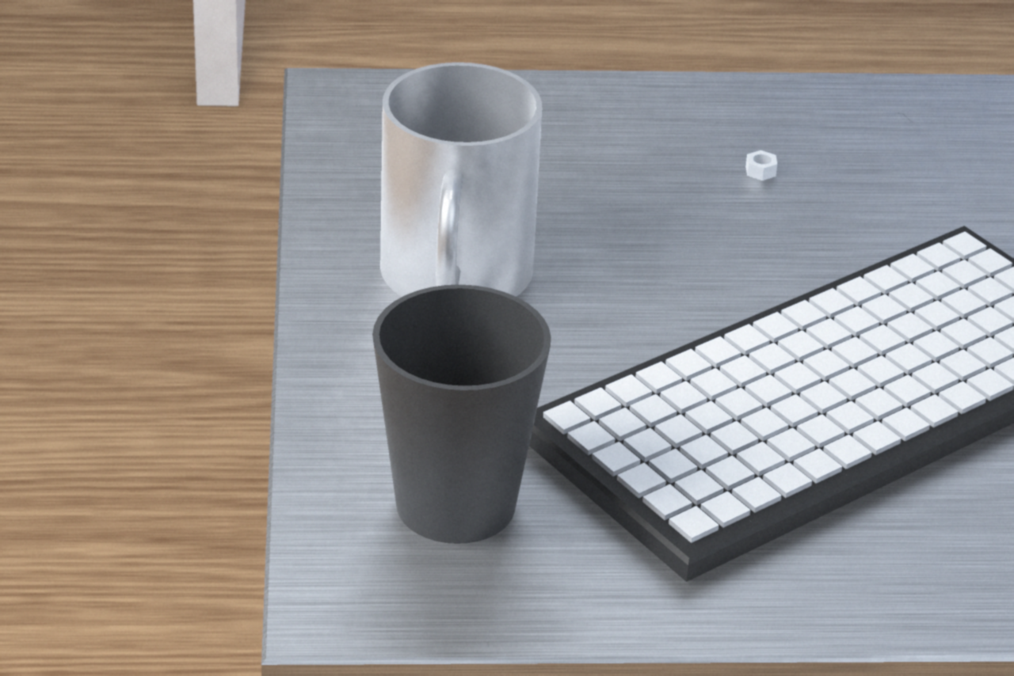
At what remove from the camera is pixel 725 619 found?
117.4 cm

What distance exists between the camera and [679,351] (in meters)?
1.311

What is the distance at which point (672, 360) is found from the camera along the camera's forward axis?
1.300 metres

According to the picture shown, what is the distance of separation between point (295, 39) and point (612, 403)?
64.74 inches

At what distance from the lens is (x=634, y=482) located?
1222 mm

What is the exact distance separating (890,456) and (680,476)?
104 mm

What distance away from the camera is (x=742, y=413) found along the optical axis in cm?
126.7

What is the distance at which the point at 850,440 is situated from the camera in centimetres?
125.4

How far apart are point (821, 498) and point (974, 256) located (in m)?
0.222

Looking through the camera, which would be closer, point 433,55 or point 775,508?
point 775,508

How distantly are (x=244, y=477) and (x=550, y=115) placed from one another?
2.670 feet

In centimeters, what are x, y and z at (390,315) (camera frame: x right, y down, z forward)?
(-5.2, -1.0, 118.7)

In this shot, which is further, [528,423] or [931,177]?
[931,177]

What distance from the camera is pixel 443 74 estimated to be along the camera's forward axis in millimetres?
1359

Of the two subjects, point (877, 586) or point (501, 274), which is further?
point (501, 274)

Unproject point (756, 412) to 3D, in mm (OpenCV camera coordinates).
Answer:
(120, 36, 1268)

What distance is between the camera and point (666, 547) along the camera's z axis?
1.194 m
